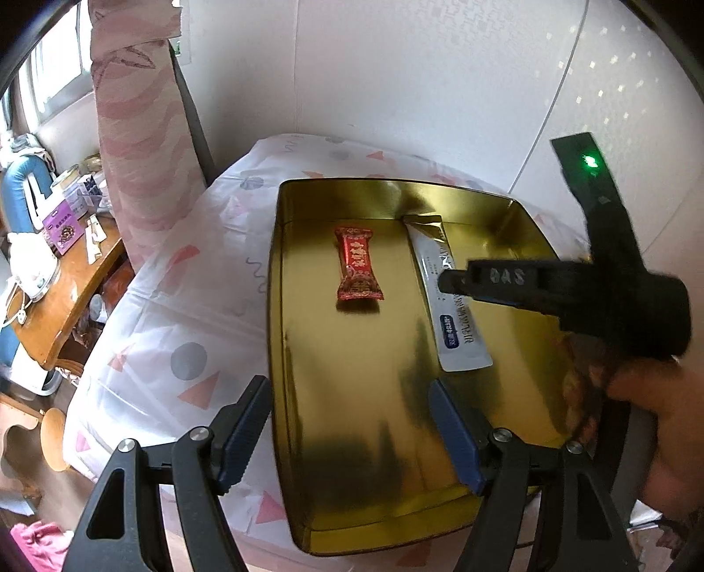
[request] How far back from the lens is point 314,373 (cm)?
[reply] 18.7
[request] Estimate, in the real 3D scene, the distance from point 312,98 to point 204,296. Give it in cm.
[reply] 35.8
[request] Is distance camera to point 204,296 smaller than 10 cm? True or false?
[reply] False.
